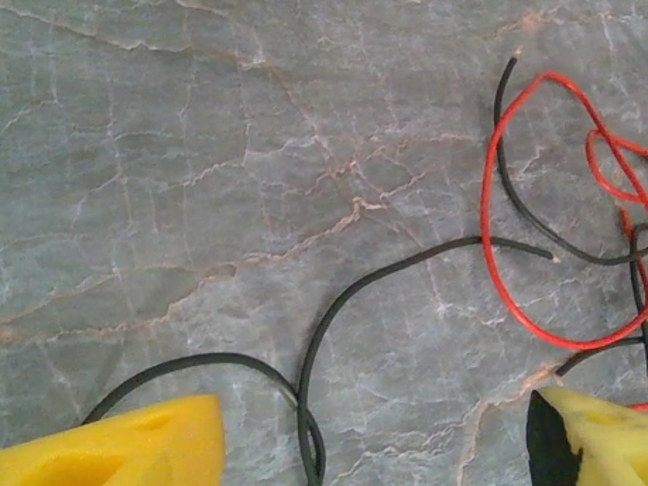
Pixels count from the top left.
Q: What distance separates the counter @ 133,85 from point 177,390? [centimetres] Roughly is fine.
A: 10 centimetres
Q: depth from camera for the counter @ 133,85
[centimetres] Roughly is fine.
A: 19 centimetres
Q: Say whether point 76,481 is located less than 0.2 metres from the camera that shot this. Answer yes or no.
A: Yes
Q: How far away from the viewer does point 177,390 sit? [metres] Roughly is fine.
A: 0.18 metres
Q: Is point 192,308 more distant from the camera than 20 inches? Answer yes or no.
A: No
